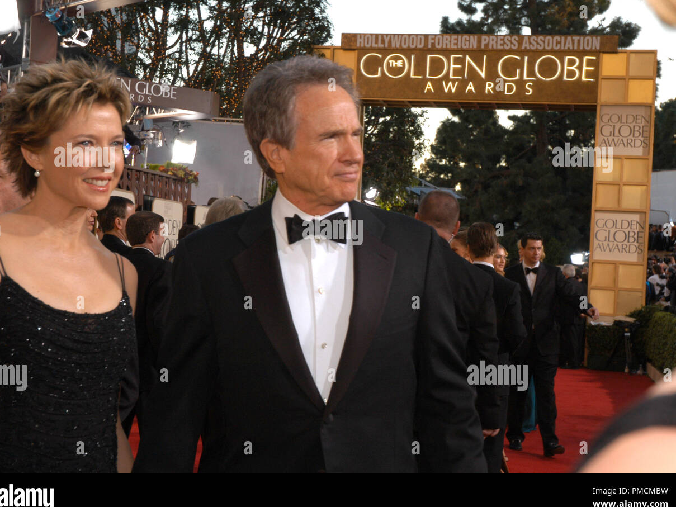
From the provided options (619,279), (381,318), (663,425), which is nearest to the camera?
(663,425)

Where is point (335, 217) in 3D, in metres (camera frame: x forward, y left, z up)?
(2.30, 0.01, 0.11)

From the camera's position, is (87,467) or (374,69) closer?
(87,467)

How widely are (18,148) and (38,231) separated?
263mm

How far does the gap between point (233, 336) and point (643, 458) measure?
1.69 metres

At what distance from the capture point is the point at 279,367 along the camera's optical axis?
2064mm

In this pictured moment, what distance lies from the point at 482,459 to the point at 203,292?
0.90 metres

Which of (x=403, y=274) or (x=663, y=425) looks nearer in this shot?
(x=663, y=425)

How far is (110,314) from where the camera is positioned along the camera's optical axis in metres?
2.34

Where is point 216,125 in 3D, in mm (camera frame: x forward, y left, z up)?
(20070, 3198, 3359)

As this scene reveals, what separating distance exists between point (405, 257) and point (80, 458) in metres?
1.10

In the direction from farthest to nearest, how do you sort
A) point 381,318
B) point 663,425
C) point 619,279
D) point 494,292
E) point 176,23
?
point 176,23, point 619,279, point 494,292, point 381,318, point 663,425

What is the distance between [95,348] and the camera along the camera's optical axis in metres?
2.26

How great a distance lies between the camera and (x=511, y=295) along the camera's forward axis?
5.85 meters

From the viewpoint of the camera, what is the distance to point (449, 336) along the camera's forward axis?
86.1 inches

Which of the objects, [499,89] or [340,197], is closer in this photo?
[340,197]

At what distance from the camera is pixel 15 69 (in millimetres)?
10269

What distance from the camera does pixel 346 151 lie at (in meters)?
2.26

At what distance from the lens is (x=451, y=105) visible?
46.9ft

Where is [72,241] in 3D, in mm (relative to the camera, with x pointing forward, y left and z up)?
(2364, 822, 38)

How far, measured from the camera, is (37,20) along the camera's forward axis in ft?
29.7

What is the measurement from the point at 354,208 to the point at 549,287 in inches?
236

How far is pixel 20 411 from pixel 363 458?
951mm
